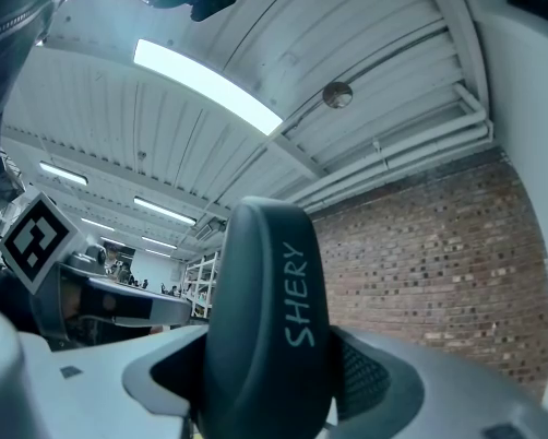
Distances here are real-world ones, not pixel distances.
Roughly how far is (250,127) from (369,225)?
1461 millimetres

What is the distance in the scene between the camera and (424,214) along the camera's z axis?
115.7cm

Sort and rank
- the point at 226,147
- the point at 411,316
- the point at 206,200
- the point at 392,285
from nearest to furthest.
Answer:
the point at 411,316 → the point at 392,285 → the point at 226,147 → the point at 206,200

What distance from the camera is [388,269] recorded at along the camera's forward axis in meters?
1.232

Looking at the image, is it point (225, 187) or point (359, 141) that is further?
point (225, 187)

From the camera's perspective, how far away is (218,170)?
221.7cm

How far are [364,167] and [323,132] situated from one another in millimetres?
526

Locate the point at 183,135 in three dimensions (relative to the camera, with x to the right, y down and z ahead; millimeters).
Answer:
(-1016, -986, 1699)

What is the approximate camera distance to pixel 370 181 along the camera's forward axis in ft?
5.018

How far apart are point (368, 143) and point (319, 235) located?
1.174 metres

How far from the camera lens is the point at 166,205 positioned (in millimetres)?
3179

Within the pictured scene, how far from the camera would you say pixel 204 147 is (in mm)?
1866

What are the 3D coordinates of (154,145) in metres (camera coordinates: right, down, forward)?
(-1.509, -0.994, 1.801)

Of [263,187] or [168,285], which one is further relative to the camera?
[168,285]

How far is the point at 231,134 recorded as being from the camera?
169.7 cm

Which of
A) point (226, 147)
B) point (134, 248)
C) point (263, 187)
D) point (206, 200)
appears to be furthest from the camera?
point (134, 248)

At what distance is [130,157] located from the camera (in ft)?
6.389

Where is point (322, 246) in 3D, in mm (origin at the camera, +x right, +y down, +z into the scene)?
(578, 309, 1896)

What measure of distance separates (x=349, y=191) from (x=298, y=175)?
2.390 ft

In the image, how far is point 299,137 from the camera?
1.661m

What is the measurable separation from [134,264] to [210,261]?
3364mm

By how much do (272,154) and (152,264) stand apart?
5.023 meters

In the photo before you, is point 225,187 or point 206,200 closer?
point 225,187
